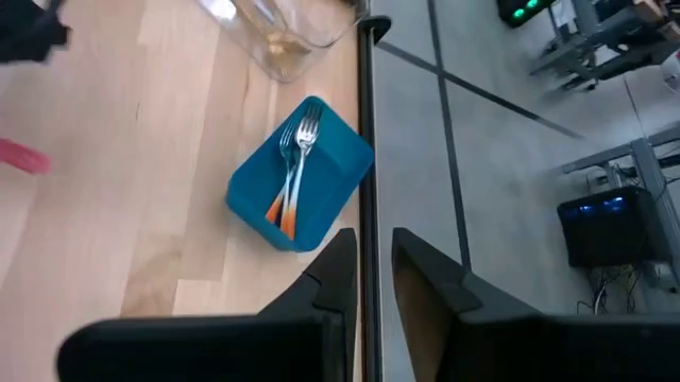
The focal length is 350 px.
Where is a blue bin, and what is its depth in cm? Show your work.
Location: (324, 196)
Endpoints: (256, 230), (352, 129)
Size in the image = sqrt((352 - 256)^2 + (230 - 129)^2) = 139 px
Actual size: about 19.2 cm
Depth = focal length * actual size / size in the image = 350 * 19.2 / 139 = 48.3 cm
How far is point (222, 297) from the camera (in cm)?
39.2
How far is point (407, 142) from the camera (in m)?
1.85
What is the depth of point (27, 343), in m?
0.30
